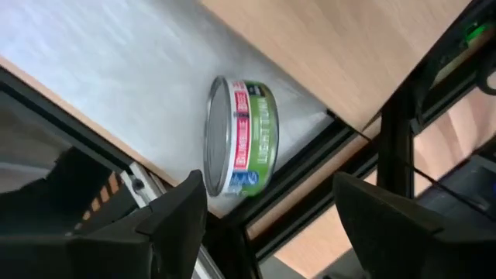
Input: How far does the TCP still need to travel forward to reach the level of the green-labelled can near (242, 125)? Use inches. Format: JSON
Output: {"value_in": 2.2}
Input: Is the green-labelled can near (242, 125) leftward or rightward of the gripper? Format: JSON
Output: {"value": "left"}
